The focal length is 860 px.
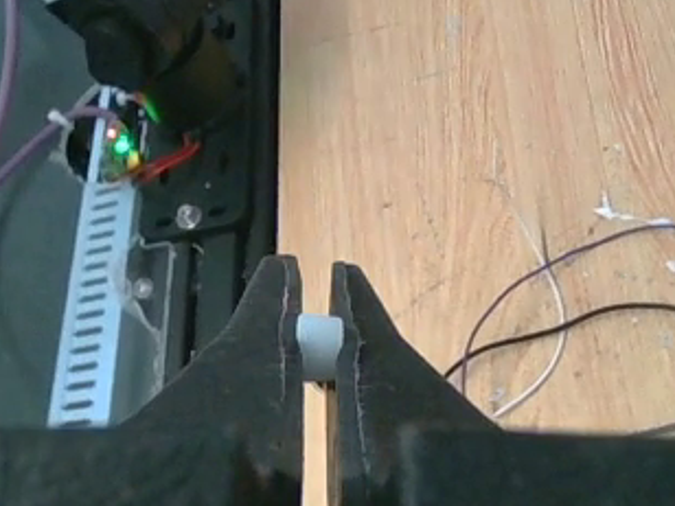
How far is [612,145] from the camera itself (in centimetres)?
46.6

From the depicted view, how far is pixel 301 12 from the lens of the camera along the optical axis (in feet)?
1.94

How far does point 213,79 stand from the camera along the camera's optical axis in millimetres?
528

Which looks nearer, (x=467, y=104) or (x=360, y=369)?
(x=360, y=369)

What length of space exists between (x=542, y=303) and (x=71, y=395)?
266 mm

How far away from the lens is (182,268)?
51.5cm

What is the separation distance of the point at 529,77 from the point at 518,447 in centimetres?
49.7

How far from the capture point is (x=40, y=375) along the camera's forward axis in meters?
0.51

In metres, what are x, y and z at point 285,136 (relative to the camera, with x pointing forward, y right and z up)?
(0.543, -0.032, 0.074)

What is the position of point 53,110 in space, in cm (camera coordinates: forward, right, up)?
(62.0, -20.6, 10.4)

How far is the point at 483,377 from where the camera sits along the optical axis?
0.43 m

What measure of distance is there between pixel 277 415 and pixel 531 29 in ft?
1.58

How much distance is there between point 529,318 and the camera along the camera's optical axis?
0.43m

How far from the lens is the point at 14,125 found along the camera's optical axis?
628 mm

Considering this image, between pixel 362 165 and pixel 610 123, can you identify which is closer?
pixel 610 123

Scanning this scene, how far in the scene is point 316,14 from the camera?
58.8 cm

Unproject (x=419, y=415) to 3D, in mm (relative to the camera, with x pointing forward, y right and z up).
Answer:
(83, 8, -15)

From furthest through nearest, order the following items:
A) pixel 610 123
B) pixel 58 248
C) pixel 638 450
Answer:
1. pixel 58 248
2. pixel 610 123
3. pixel 638 450

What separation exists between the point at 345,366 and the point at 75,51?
0.61 metres

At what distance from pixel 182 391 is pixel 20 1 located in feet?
2.28

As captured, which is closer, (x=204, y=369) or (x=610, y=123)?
(x=204, y=369)

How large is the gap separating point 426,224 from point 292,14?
208 millimetres

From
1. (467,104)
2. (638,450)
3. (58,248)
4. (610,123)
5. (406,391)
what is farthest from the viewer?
(58,248)
